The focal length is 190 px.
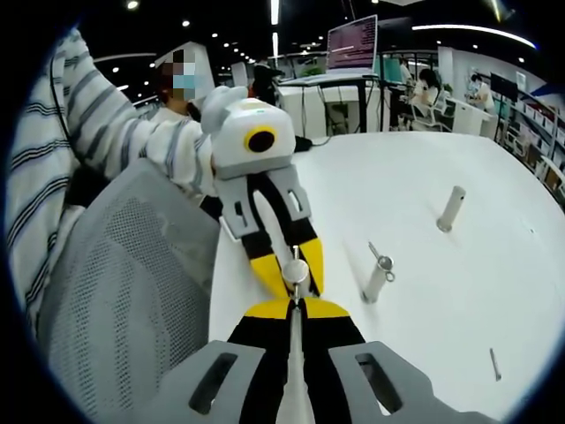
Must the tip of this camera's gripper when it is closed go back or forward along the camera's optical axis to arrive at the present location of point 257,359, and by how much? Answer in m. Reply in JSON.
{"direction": "back", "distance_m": 0.078}

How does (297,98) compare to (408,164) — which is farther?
(297,98)

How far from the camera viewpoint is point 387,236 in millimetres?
210

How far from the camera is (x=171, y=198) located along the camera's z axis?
0.214 meters

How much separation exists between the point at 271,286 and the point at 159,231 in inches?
5.96

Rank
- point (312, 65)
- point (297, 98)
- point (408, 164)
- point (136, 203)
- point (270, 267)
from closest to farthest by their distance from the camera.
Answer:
point (270, 267) < point (136, 203) < point (408, 164) < point (297, 98) < point (312, 65)

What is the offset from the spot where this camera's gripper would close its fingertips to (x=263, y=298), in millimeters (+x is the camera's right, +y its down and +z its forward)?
(-33, 23, 53)

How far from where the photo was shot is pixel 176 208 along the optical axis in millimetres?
215

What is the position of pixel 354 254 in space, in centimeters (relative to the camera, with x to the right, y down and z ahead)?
(7.1, 4.4, 20.1)

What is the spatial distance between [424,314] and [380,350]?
0.446ft

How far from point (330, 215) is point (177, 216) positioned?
20.6 cm

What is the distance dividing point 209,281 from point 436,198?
36.6 centimetres

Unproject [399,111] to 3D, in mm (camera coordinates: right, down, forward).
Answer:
(1337, -1293, 1776)

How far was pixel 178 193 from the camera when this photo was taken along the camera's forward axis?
0.751 ft

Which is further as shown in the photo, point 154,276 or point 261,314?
point 154,276

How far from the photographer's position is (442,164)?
317mm

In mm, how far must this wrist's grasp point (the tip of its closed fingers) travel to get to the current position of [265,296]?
66

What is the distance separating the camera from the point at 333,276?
18.6cm

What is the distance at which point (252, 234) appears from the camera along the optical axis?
14.8cm

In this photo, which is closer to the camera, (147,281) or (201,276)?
(147,281)

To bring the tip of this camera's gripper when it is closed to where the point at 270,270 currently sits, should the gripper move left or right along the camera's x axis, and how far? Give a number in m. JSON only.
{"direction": "left", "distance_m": 0.020}

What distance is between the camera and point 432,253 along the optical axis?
7.00 inches

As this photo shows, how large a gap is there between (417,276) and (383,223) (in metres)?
0.086

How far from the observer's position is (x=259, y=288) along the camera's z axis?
18.8 centimetres

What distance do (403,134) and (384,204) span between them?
0.367 metres

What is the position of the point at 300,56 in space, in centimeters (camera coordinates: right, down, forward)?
(24.1, -422.8, 364.4)

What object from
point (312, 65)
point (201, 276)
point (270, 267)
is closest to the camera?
point (270, 267)
